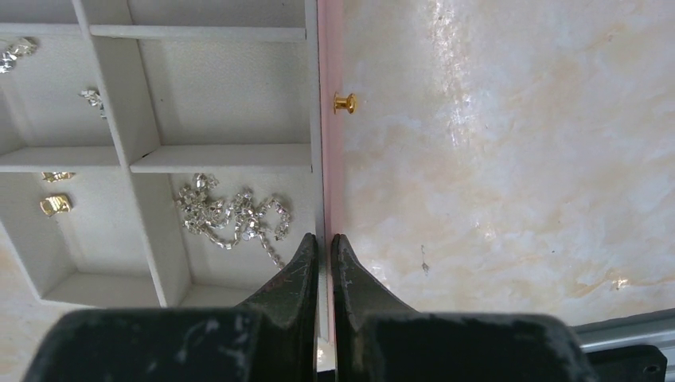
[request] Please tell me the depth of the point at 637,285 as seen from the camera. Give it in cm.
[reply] Approximately 22.0 cm.
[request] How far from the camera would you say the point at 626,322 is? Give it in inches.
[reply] Looks like 9.3 in.
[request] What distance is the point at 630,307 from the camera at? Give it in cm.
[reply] I'd estimate 23.0 cm.
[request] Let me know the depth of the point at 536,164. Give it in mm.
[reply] Roughly 182 mm.
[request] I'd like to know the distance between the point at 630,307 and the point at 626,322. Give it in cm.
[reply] I'd say 1.5 cm.
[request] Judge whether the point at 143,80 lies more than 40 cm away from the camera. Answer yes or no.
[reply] no
